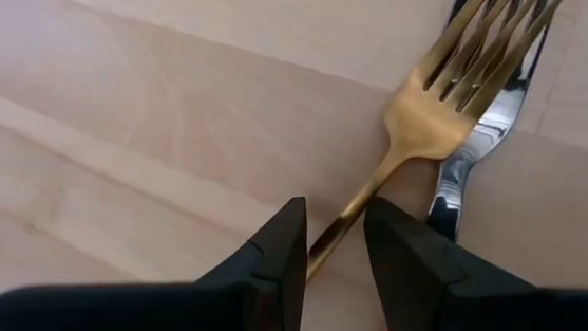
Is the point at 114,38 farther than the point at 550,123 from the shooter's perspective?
Yes

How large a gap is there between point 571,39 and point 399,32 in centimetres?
4.7

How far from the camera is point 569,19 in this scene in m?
0.090

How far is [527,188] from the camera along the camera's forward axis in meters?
0.096

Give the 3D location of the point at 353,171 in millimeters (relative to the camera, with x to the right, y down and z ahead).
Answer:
(19, 2, 109)

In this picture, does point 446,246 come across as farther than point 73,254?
No

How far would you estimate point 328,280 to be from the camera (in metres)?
0.114

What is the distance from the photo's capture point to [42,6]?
0.140 metres

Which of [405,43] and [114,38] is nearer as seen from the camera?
[405,43]

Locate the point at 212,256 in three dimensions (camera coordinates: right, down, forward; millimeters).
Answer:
(-29, 32, 125)

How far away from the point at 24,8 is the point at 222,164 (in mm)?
109

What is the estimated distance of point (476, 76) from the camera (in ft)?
0.304

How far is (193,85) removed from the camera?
123mm

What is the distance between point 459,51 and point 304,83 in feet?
0.155

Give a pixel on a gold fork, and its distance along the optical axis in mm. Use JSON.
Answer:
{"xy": [436, 125], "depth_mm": 95}

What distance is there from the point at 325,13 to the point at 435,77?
41mm

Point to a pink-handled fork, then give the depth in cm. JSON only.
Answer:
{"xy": [469, 147], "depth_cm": 9.5}

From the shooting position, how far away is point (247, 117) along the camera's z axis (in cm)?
11.8

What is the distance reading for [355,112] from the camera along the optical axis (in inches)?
4.26
